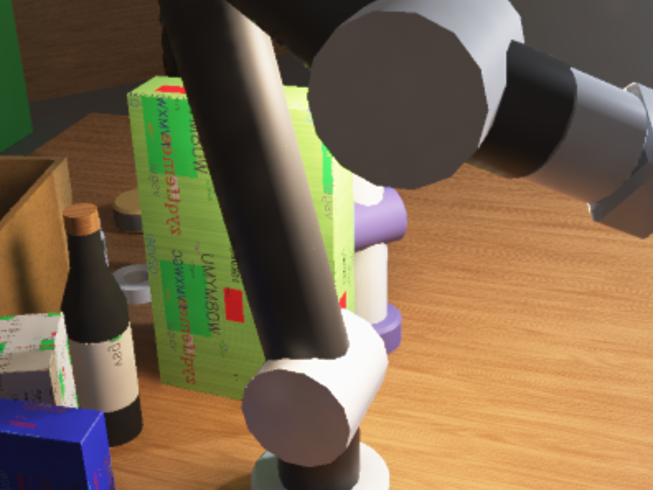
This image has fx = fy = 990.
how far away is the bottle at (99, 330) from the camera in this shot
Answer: 85.8 centimetres
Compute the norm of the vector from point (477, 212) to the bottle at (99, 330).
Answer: 65.6 centimetres
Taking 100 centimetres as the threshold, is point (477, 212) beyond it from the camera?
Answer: Yes
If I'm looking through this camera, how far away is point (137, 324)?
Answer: 111.3 centimetres
